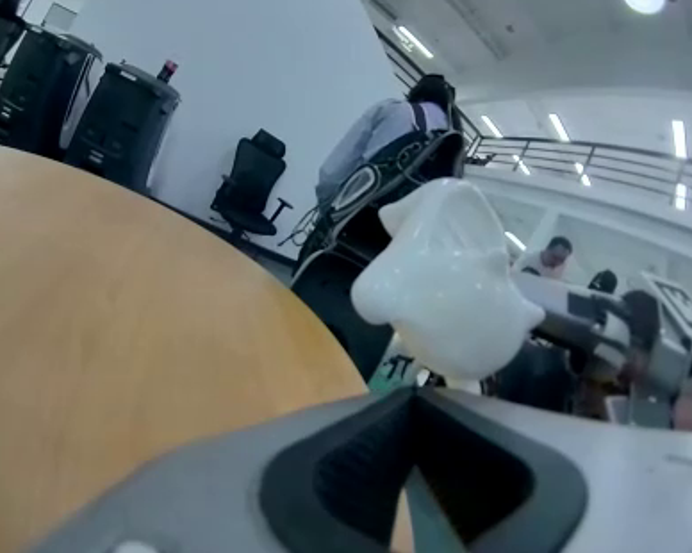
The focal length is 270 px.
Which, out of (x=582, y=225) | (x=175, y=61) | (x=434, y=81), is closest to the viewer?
(x=434, y=81)

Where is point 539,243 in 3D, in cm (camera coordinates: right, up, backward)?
(213.3, 35.1, -249.5)

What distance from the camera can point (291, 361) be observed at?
345 mm

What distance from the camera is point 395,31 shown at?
3.998m

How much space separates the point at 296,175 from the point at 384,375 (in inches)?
67.33

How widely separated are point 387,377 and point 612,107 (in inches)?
204.51

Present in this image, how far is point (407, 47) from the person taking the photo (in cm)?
421.7

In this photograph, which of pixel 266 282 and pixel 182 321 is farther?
pixel 266 282

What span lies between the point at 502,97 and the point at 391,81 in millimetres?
3138

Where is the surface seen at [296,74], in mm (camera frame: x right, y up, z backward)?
(-440, 1568, -1809)

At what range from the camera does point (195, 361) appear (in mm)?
258

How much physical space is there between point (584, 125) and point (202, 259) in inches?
226.16

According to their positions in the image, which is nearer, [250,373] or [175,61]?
[250,373]

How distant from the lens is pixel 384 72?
198.1 centimetres

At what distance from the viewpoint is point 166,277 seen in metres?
0.349

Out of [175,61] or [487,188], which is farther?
[487,188]

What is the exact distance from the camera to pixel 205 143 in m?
1.824

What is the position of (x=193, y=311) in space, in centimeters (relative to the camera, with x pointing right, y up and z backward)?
(-19.0, -4.4, -32.4)

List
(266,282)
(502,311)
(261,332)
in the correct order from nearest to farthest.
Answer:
(502,311) → (261,332) → (266,282)

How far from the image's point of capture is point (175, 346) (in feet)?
0.849

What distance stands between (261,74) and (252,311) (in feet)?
6.970

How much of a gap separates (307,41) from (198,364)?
7.924 feet

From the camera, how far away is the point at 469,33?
3362 mm
